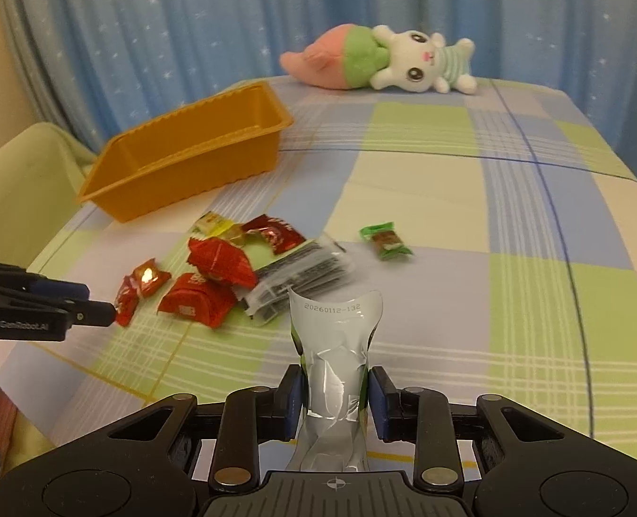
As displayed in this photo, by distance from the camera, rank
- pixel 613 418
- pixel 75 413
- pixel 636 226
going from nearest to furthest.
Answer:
1. pixel 613 418
2. pixel 75 413
3. pixel 636 226

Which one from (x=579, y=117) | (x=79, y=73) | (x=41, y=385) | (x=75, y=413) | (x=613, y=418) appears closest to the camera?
(x=613, y=418)

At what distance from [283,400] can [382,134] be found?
424 millimetres

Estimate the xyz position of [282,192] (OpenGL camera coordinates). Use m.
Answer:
(-0.040, 0.072, -0.381)

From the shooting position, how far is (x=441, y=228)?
11.78 inches

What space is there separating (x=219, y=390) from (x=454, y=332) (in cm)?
16.2

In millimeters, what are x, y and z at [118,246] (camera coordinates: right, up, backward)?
(-234, 18, -368)

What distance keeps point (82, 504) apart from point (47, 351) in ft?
1.066

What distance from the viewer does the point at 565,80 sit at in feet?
1.986

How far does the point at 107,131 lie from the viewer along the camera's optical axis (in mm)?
1159

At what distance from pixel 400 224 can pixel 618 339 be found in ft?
0.694

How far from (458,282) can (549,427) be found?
0.647ft

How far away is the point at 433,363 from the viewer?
206 millimetres

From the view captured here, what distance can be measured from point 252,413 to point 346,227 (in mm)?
253

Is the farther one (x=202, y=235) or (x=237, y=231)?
(x=202, y=235)

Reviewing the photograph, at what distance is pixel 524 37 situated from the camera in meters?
0.577

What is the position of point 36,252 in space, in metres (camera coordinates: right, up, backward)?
(-1.066, 0.050, -1.018)

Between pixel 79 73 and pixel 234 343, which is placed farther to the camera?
pixel 79 73

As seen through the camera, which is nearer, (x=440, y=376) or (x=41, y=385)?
(x=440, y=376)

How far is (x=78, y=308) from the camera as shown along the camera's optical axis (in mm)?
196

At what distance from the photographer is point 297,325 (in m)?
0.136

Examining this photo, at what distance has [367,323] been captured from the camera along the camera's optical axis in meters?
0.131

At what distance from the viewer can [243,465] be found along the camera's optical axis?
58mm
